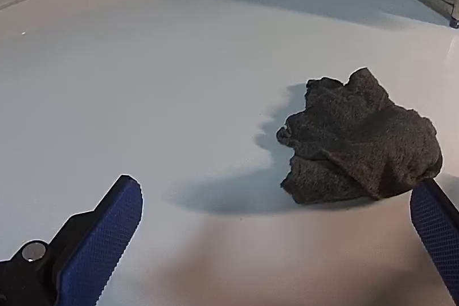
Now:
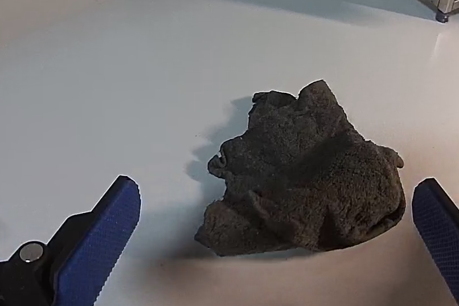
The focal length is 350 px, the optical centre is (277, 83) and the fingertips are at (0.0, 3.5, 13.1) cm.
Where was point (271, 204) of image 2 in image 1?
[343, 155]
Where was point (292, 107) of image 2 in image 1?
[345, 88]
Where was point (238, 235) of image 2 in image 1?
[319, 179]
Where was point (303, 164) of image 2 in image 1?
[361, 129]
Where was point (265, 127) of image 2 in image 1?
[324, 103]
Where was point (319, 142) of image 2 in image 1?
[370, 114]
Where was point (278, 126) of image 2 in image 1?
[335, 102]
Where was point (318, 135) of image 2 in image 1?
[368, 109]
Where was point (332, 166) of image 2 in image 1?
[387, 126]
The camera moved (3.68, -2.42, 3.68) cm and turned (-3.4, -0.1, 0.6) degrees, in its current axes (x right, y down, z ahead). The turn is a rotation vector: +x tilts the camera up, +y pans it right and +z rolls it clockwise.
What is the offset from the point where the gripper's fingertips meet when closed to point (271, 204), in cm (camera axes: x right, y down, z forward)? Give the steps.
In image 1: (343, 155)
Lens distortion: small
Corrected for the turn = (343, 155) rotated by (3.4, 0.1, -0.6) degrees = (344, 133)
Shift in x = 344 - 271 = 73 px
Pixels from centre = 344 - 277 = 67 px
Depth = (focal length * move right - pixels from centre * move ahead) / shift = (350 * 3.68 - 67 * 3.68) / 73 = (1288 - 246.56) / 73 = 1041.44 / 73 = 14.3 cm
Right of the camera: about -0.2 cm
Down from the camera: about 5.1 cm
From the fingertips = (right, down, depth) - fingertips = (-0.2, 5.1, 14.3) - (0.0, 3.5, 13.1) = (-0.2, 1.6, 1.2) cm
Would closing now pinch that exact spot? no
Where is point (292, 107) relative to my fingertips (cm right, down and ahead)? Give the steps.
In image 1: (345, 88)
Lens distortion: small
Corrected for the turn = (345, 88) rotated by (3.4, 0.1, -0.6) degrees = (346, 67)
Shift in x = 346 - 292 = 54 px
Pixels from centre = 346 - 277 = 69 px
Depth = (focal length * move right - pixels from centre * move ahead) / shift = (350 * 3.68 - 69 * 3.68) / 54 = (1288 - 253.92) / 54 = 1034.08 / 54 = 19.1 cm
Right of the camera = (x - centre x) * depth / focal length = (292 - 277) * 19.1 / 350 = 0.8 cm
Down from the camera = (y - centre y) * depth / focal length = (107 - 83) * 19.1 / 350 = 1.3 cm
From the fingertips = (right, down, depth) - fingertips = (0.8, 1.3, 19.1) - (0.0, 3.5, 13.1) = (0.8, -2.2, 6.0) cm
Would closing now pinch that exact spot? no
